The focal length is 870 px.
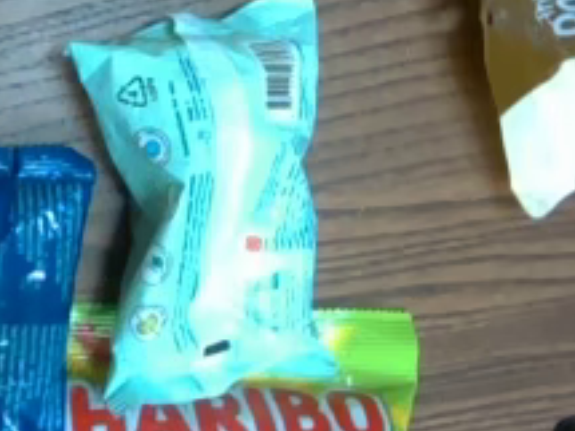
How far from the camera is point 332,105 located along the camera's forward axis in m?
0.32

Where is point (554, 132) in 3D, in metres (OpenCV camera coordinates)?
(0.090, -0.030, 0.336)

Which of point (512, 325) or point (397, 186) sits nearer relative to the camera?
point (397, 186)

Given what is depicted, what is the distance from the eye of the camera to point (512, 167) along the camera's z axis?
1.108 feet

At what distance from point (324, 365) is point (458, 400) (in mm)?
71

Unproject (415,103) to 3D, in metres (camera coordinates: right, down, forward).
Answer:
(0.044, -0.041, 0.331)

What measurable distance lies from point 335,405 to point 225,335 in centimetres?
4.8

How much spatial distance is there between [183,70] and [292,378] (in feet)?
0.38

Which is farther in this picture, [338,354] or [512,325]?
[512,325]

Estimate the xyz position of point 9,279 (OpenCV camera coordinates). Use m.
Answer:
(-0.084, 0.020, 0.255)

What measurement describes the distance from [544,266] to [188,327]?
15.1 cm

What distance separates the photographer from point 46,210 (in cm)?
26.2

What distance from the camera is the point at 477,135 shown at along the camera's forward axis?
1.125 ft

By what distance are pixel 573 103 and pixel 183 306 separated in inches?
6.20

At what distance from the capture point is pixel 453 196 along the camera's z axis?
343 mm

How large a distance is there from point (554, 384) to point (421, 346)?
6.0 cm

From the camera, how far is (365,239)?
0.33 metres

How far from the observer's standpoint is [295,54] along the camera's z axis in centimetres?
28.3

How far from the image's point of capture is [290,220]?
291mm

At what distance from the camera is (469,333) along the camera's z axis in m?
0.35
